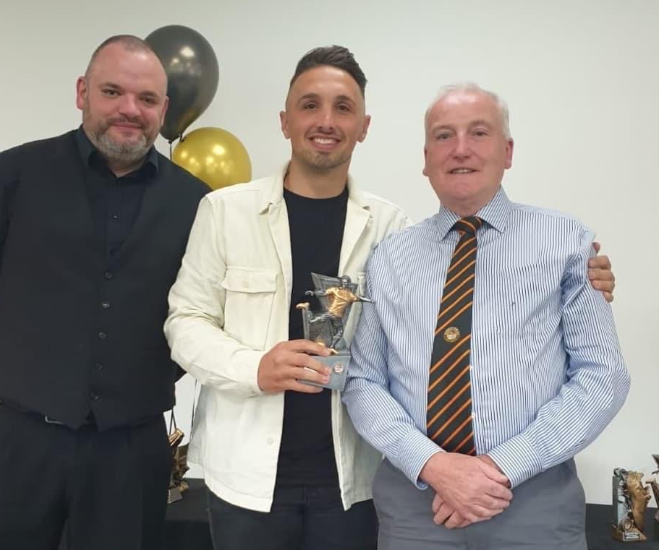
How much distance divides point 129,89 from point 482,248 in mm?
1001

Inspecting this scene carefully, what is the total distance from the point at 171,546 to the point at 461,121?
5.21 ft

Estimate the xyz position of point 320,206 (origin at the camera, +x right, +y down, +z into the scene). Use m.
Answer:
(-0.02, -0.18, 1.65)

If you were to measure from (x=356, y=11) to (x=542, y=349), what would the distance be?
1888 mm

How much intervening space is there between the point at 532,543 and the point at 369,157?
1.80 m

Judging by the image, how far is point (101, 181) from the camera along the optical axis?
5.60 ft

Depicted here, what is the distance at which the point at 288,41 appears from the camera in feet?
9.09

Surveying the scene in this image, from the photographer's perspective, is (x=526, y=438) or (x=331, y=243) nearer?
(x=526, y=438)

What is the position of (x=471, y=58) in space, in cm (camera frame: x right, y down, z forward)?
(58, -89, 266)

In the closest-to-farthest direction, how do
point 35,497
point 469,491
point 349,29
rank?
point 469,491, point 35,497, point 349,29

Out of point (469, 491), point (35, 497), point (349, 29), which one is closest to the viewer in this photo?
point (469, 491)

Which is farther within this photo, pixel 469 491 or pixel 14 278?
pixel 14 278

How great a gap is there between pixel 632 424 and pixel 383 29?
1.90 meters

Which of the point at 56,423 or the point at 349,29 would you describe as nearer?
the point at 56,423

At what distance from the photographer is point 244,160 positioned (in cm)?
244

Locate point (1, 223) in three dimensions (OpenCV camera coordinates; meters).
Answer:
(-0.88, -0.14, 1.68)

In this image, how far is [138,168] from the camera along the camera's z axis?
1.74 metres

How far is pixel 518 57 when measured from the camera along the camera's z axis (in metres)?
2.63

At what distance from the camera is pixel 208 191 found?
74.5 inches

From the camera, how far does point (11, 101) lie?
293cm

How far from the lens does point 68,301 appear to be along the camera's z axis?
1.60 metres

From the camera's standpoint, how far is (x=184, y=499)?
2257 mm

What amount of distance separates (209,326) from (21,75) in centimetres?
208
